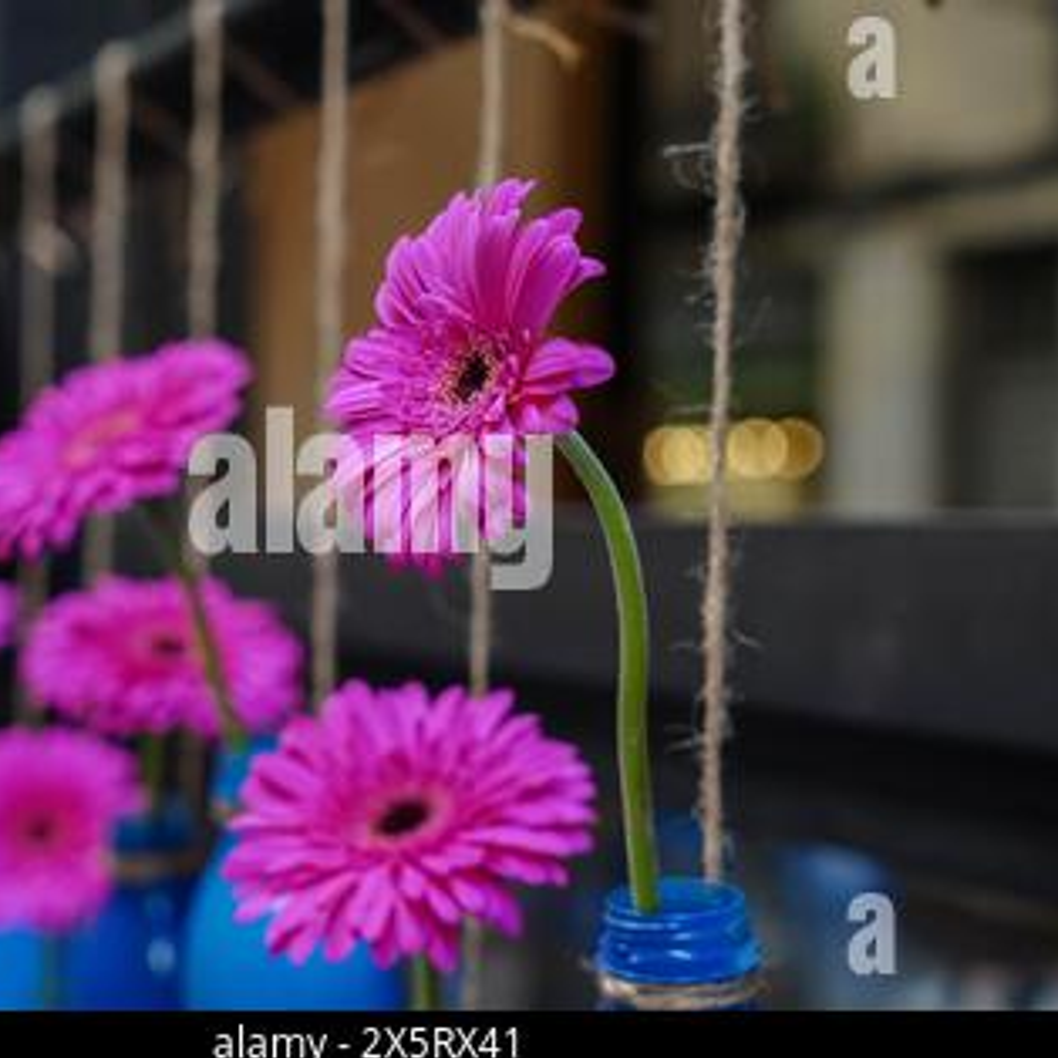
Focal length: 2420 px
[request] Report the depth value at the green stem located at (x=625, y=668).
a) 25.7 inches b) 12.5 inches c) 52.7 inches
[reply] a)
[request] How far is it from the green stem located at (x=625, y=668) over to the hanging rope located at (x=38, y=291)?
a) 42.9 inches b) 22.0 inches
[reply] a)
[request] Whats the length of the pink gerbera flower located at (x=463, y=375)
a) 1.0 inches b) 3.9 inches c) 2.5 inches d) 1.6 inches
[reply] b)
